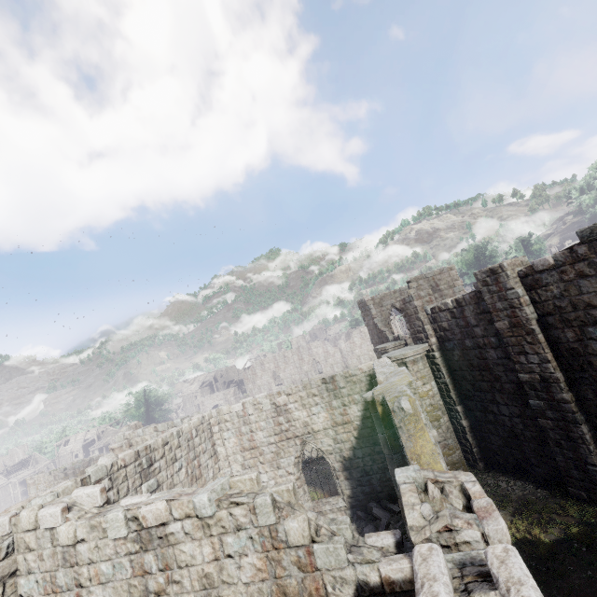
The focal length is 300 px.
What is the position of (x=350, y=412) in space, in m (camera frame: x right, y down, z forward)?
(2.48, 5.48, 14.30)

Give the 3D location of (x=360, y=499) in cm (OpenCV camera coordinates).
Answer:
(291, 942, 1399)

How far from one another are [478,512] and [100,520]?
7044 millimetres

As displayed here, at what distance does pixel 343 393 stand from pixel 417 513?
980 centimetres

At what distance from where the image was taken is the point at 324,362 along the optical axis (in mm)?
53562

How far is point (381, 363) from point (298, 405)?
4.74m

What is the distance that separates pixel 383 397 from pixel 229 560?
5.64 metres

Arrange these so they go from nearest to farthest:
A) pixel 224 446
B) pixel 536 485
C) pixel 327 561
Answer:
pixel 327 561 → pixel 536 485 → pixel 224 446

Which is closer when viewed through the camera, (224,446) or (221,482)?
(221,482)

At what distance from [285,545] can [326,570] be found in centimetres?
77

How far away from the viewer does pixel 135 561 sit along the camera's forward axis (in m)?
5.85

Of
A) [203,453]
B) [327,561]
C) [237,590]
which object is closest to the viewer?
[327,561]

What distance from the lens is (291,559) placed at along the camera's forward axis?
204 inches

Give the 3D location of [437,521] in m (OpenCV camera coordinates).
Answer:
(2.06, 3.32, 4.44)

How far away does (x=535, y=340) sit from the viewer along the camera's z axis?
10102mm

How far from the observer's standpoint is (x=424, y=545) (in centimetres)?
246

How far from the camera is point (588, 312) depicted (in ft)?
29.3

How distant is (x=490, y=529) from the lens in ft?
13.6

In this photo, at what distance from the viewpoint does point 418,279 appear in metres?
22.1

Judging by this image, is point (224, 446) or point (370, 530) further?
point (224, 446)

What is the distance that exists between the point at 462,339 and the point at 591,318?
487cm

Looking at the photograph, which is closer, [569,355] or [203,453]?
[569,355]

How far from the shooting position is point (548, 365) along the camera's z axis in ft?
32.6
